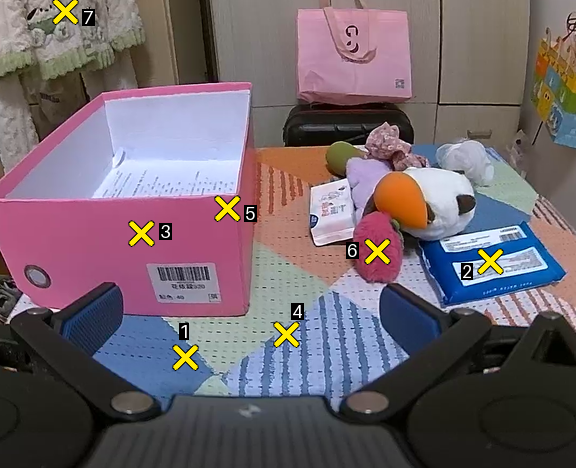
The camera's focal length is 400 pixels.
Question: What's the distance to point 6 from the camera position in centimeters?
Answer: 31.4

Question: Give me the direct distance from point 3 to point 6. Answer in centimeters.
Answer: 17.9

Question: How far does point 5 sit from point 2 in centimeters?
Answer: 23.2

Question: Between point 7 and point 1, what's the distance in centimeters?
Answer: 94.1

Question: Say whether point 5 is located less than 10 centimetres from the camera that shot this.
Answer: no

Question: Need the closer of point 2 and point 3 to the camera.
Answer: point 3

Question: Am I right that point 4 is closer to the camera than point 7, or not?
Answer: yes

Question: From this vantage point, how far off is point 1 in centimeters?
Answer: 26.9

